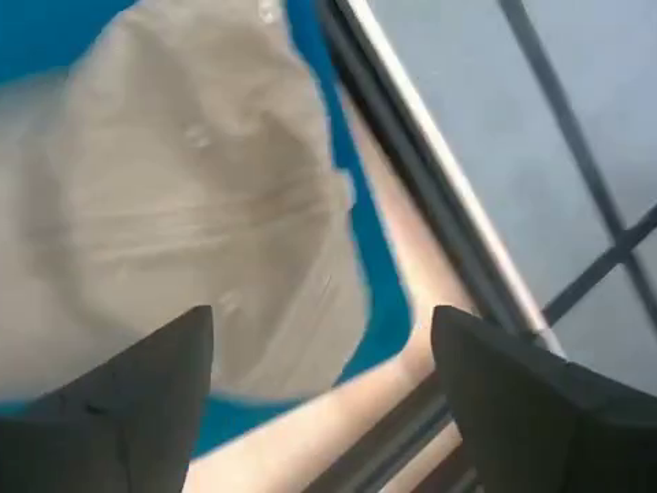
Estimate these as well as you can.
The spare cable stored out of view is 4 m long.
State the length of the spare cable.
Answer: The spare cable is 4 m long.
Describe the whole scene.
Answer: A wrinkled beige piece of fabric, with what look like small buttons, lies on a blue surface with a rounded corner. Around it is a pale tan surface edged by dark and light strips, with gray tiles separated by dark lines beyond. Two dark gripper fingers reach in from the bottom of the view.
Relative to the camera, is the spot at (x=556, y=462) nearer than the spot at (x=271, y=181)? True or false?
Answer: True.
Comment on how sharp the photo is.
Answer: The photo is blurry, with soft edges throughout.
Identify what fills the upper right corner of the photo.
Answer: It is a gray tiled surface, probably a floor, with dark lines between the tiles.
For my depth test, please say which of the point at pixel (x=192, y=218) and the point at pixel (x=385, y=291) is the farther object.
Answer: It would be the point at pixel (x=385, y=291).
